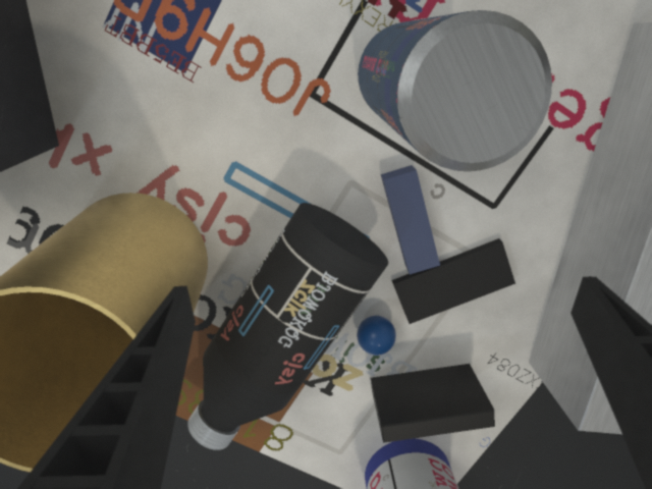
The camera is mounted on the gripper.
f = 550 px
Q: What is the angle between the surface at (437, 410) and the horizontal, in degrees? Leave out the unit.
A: 90
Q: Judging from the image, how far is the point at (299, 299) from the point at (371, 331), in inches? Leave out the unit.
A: 2.8
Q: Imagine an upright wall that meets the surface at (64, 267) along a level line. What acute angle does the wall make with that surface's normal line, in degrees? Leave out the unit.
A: 90
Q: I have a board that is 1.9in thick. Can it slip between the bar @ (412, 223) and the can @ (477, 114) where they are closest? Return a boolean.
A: False
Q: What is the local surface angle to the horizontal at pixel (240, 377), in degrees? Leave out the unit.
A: 19
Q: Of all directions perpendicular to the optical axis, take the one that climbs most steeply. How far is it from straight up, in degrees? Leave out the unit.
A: 69
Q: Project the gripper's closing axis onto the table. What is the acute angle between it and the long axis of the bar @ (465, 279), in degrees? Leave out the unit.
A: 21
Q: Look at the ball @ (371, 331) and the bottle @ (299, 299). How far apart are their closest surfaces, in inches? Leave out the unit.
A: 0.8
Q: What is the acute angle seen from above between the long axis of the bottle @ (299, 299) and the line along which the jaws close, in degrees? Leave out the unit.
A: 56
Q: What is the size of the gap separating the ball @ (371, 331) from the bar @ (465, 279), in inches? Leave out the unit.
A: 0.4
